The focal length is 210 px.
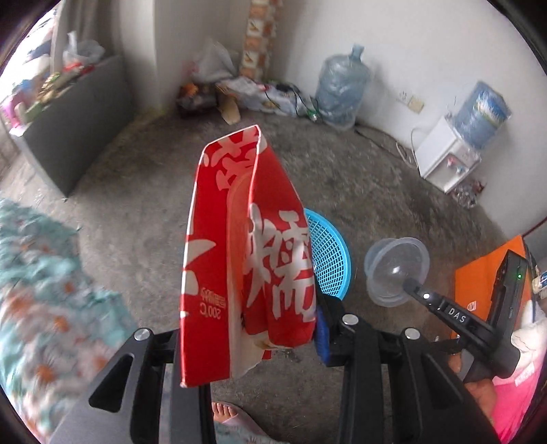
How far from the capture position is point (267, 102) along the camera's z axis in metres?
0.920

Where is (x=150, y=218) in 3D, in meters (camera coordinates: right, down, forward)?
(-0.412, -0.037, 0.618)

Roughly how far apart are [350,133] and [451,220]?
2.553 feet

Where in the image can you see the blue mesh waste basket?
(328, 256)

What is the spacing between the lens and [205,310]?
2.55 inches

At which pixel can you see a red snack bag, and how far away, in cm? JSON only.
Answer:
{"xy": [246, 260], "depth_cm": 8.2}

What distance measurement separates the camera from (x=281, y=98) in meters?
0.908

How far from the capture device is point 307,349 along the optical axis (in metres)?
0.520

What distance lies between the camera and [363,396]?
0.135ft

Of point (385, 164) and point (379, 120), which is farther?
point (379, 120)

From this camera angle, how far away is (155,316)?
491 mm

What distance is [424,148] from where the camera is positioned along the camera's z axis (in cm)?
102.9

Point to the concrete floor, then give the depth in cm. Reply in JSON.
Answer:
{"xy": [376, 191], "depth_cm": 83.9}

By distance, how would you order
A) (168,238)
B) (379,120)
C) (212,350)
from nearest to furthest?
(212,350) → (168,238) → (379,120)

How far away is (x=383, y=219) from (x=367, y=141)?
508 mm

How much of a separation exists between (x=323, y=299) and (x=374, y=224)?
0.756 meters

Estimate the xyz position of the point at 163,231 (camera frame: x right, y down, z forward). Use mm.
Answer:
(-355, 8, 607)

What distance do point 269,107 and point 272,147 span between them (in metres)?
0.293

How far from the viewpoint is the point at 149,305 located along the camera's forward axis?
50.2 centimetres

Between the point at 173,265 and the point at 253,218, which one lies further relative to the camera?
the point at 173,265
